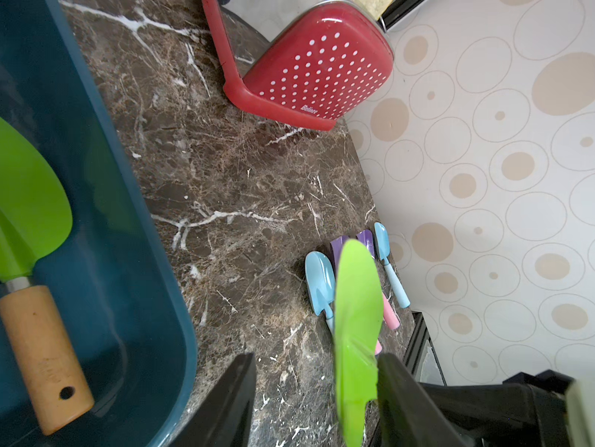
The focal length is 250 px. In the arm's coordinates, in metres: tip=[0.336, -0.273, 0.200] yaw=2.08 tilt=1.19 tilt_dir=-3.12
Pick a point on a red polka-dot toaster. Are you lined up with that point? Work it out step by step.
Red polka-dot toaster: at (327, 62)
Where the gripper would land if lowered straight down: (171, 366)
Gap right in the image ≈ 0.080 m
Gap up in the image ≈ 0.336 m
Image right, in the arm's axes = (cos(yaw), sin(yaw)) = (cos(2.08), sin(2.08)) = (-0.487, 0.873)
Image up, in the arm's axes = (-sin(yaw), cos(yaw)) = (-0.873, -0.487)
Move = gap right × image right + gap up × image up = 0.080 × (-0.487, 0.873) + 0.336 × (-0.873, -0.487) = (-0.332, -0.094) m
Target = tip + move = (0.336, -0.273) + (-0.332, -0.094) = (0.004, -0.367) m
Length of the move = √((-0.332)² + (-0.094)²) = 0.345 m
Lined up (within 0.02 m)? 0.345 ≥ 0.02, so no
